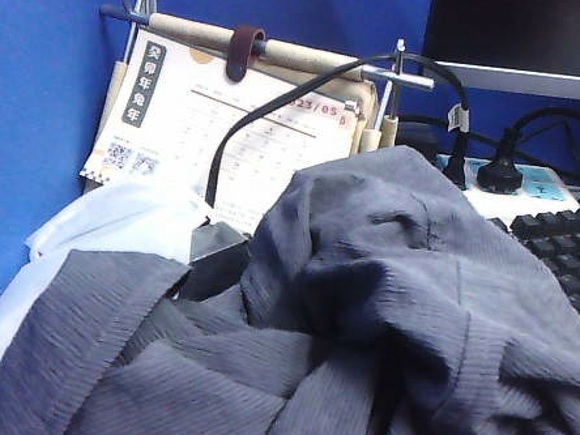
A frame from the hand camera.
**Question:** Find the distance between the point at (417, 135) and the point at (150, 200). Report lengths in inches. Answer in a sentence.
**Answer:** They're about 9.2 inches apart.

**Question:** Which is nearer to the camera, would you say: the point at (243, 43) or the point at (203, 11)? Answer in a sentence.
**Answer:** Pretty sure it's the point at (243, 43).

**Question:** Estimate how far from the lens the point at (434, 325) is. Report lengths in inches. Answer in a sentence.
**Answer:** The depth is 6.5 inches.

